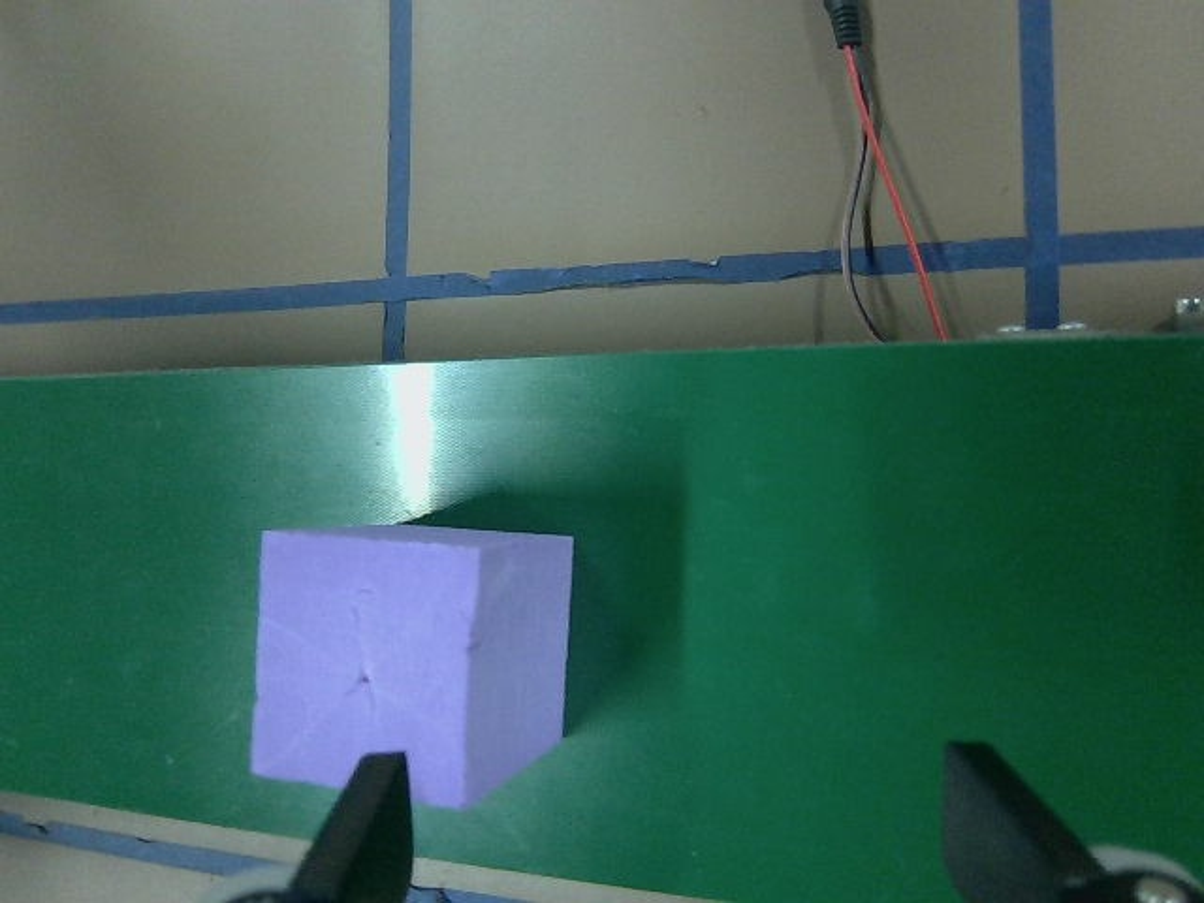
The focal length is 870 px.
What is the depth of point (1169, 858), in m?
0.208
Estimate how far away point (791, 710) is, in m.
0.235
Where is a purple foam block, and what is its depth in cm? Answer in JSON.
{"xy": [416, 640], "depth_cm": 19.9}
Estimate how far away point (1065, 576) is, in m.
0.215
